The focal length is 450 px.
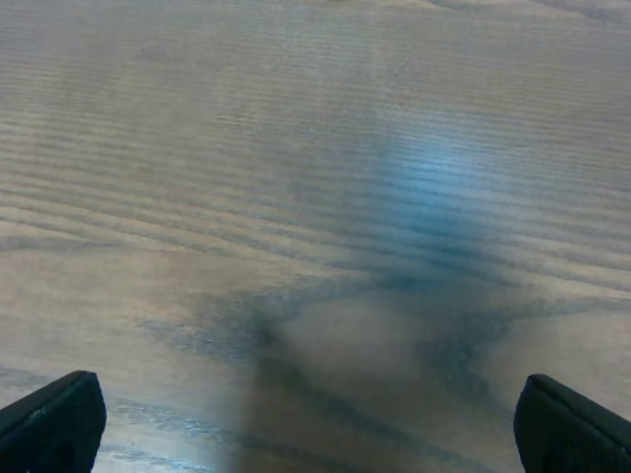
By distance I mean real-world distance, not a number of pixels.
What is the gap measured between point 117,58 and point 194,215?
12.6 centimetres

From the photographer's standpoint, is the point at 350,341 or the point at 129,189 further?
the point at 129,189

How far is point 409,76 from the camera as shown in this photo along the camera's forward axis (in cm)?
26.1

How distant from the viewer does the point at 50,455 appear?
7.8 cm

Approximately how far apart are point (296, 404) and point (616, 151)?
8.09 inches

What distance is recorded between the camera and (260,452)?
0.177 meters

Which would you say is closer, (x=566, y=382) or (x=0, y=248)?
(x=566, y=382)

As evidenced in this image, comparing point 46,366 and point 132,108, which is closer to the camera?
point 46,366

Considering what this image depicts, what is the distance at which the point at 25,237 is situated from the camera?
22.1 cm

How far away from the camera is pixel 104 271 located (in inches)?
8.36

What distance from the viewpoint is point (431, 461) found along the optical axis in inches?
6.89

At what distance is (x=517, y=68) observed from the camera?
261mm

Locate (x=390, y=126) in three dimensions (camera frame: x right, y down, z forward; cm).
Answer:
(4.0, -5.9, 24.5)

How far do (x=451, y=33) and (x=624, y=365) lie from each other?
0.202 metres

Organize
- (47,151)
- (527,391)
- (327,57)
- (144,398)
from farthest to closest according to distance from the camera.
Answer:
1. (327,57)
2. (47,151)
3. (144,398)
4. (527,391)

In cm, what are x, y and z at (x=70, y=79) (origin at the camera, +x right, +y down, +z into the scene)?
(-14.8, -9.4, 26.6)

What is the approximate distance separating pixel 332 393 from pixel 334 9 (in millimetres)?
232

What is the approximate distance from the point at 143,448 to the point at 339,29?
0.819 ft

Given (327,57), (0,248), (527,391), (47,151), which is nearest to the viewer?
(527,391)

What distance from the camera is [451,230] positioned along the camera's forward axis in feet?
0.715

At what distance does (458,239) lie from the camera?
216 millimetres

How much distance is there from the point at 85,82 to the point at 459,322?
0.248 metres

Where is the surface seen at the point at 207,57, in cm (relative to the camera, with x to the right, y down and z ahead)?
(-6.6, -10.8, 27.1)
